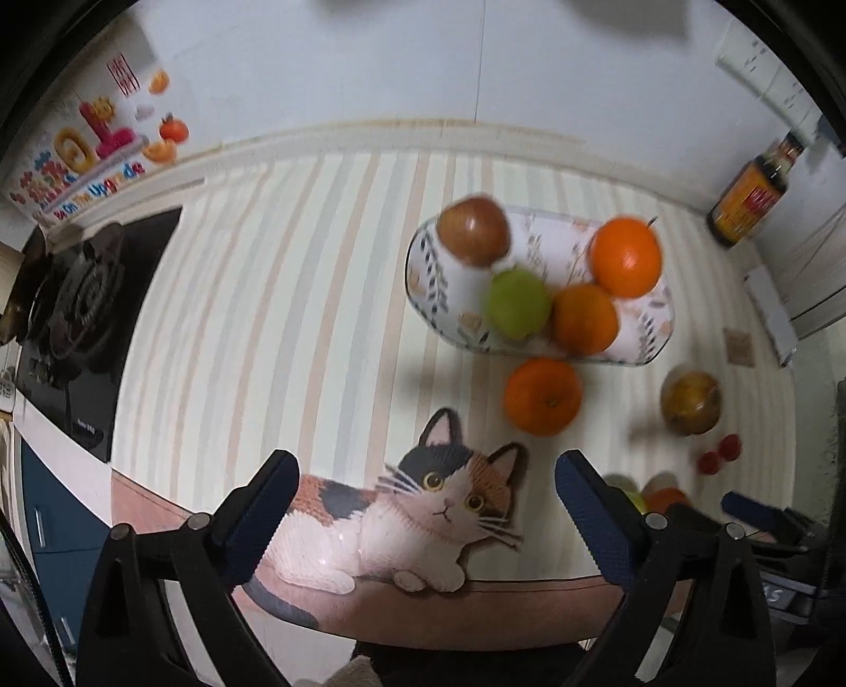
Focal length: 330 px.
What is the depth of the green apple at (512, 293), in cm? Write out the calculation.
True size ~ 5.4 cm
Endpoints: (501, 272), (533, 334)
Apparent size = sqrt((533 - 501)**2 + (334 - 272)**2) = 70 px
Depth = focal length * true size / apparent size = 330 * 5.4 / 70 = 25.5 cm
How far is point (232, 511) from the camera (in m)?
0.07
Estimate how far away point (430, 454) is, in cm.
26.0
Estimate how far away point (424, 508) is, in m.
0.25
